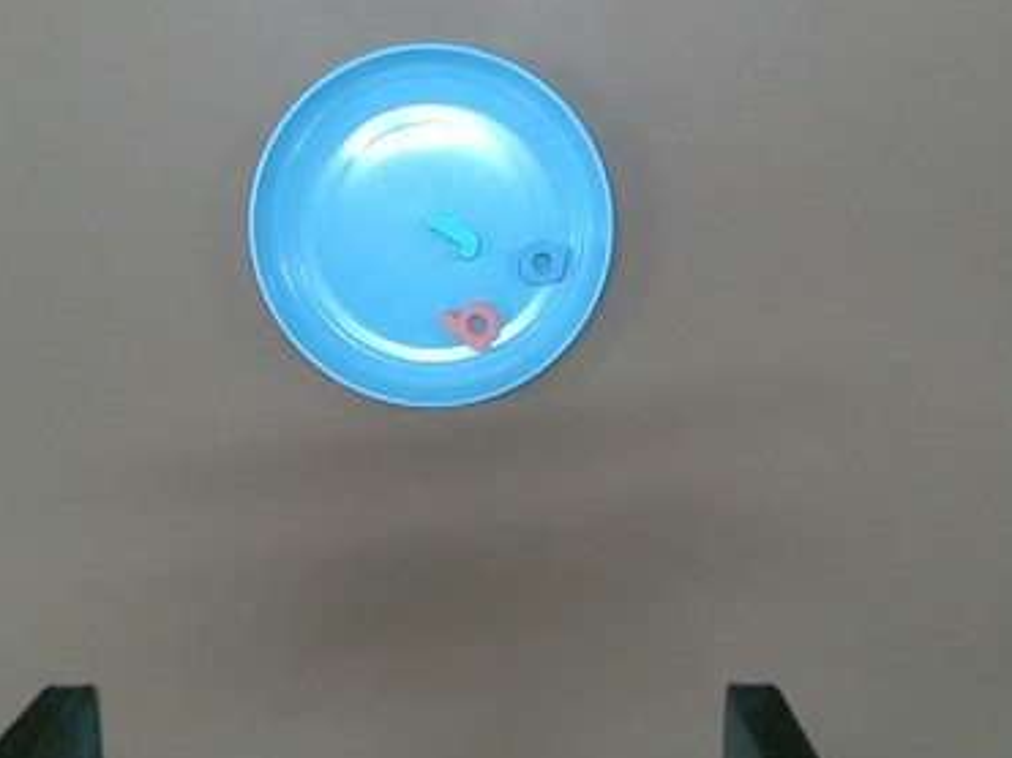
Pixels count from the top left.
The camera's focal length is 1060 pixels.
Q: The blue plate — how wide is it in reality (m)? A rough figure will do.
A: 0.20 m
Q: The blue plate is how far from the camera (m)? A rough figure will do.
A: 0.59 m
